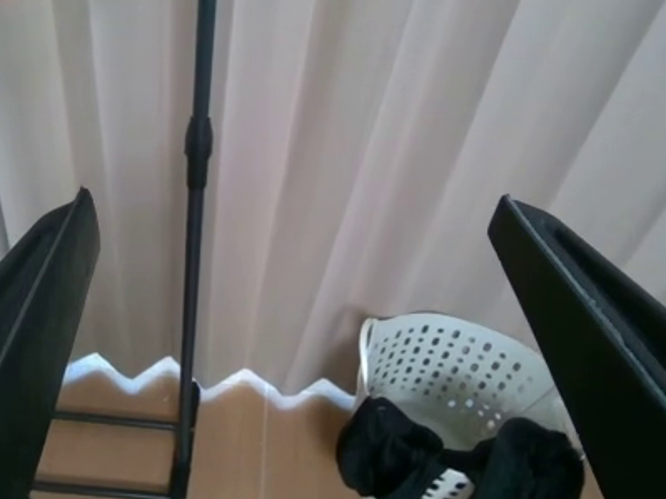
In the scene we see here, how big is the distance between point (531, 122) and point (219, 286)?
2.054 ft

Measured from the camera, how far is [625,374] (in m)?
0.138

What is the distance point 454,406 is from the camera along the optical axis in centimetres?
138.0

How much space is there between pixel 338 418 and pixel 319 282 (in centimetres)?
45.4

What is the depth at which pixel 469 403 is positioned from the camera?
135.7cm

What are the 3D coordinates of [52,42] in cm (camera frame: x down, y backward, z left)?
(-31.9, -78.1, 43.0)

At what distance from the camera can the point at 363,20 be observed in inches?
30.42

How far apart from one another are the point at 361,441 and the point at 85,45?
2.624ft

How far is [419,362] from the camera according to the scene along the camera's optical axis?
133.4 cm

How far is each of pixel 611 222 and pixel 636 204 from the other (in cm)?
4.9

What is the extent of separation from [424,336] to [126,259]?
2.237 ft

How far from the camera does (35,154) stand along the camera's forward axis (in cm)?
87.7

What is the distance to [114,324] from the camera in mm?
1162

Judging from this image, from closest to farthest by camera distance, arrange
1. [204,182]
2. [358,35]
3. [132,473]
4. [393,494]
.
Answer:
[204,182] → [358,35] → [393,494] → [132,473]

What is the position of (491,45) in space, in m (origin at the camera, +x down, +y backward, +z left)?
(-0.287, -0.801, -0.219)

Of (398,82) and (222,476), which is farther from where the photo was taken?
(222,476)

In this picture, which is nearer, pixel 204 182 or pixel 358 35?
pixel 204 182

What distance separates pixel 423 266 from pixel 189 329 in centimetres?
48.0

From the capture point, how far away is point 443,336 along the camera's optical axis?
128.6 cm

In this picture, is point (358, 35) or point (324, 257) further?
point (324, 257)

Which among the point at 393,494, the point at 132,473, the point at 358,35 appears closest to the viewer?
the point at 358,35

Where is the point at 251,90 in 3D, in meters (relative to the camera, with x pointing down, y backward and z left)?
(-0.239, -0.810, 0.124)

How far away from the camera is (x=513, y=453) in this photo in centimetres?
97.2
